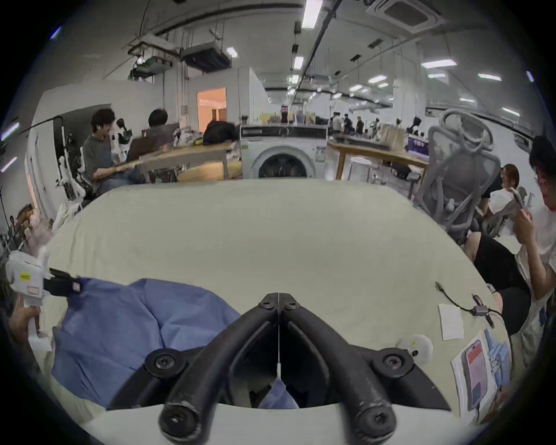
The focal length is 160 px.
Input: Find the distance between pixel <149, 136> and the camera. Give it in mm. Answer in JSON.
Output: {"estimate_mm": 837}
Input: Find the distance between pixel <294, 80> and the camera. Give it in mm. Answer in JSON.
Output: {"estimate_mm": 5412}
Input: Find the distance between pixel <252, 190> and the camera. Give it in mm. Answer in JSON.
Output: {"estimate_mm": 689}
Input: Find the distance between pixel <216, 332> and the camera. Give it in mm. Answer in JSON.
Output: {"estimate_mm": 207}
